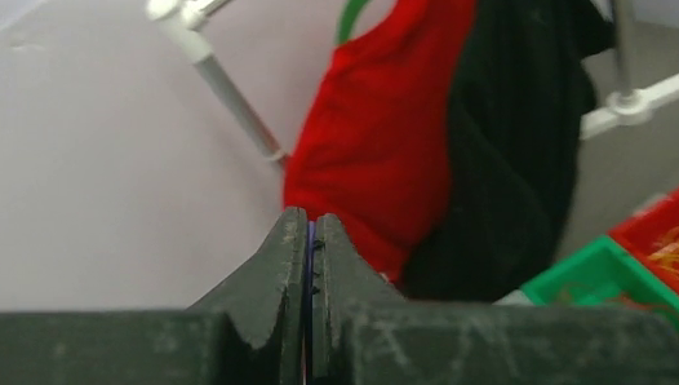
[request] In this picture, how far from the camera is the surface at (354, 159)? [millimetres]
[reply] 577 millimeters.
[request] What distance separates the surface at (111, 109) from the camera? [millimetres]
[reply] 642 millimeters.
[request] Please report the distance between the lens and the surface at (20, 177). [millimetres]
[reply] 617 millimeters.
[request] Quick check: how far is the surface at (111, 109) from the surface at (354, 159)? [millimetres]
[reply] 298 millimeters.
